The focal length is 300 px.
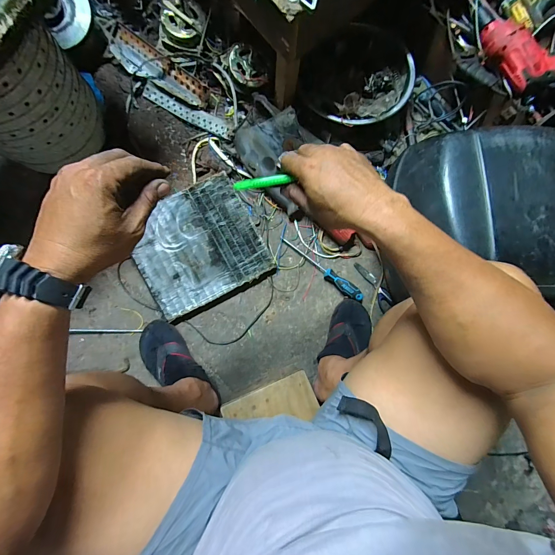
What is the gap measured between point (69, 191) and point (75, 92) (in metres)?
0.540

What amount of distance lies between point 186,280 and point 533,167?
72.6cm

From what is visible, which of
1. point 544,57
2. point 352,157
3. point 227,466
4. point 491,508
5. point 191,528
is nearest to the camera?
point 352,157

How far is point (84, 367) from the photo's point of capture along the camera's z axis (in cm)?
73.1

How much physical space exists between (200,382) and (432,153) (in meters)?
0.654

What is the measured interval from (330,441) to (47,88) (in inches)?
29.60

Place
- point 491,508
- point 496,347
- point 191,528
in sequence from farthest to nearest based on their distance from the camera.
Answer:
point 491,508 → point 191,528 → point 496,347

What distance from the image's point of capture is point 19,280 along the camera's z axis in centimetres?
23.0

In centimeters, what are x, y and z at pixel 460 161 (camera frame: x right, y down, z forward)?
(32.1, -20.4, 52.0)

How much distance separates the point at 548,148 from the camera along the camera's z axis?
0.511 meters

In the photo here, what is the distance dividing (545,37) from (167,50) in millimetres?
957

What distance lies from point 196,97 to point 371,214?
0.703m

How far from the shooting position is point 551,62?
2.194 feet

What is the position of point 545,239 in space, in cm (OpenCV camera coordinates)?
(43.5, -6.1, 48.1)

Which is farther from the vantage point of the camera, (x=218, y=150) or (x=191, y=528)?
(x=218, y=150)

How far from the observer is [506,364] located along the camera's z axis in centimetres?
27.3

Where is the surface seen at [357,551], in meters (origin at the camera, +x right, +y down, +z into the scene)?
(0.056, 0.192, 0.207)

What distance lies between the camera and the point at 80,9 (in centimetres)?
68.0

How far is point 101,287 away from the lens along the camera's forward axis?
0.747 meters

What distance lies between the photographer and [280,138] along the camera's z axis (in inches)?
29.76

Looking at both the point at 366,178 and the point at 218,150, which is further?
the point at 218,150

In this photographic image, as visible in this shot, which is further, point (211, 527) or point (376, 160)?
point (376, 160)

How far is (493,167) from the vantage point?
507 mm
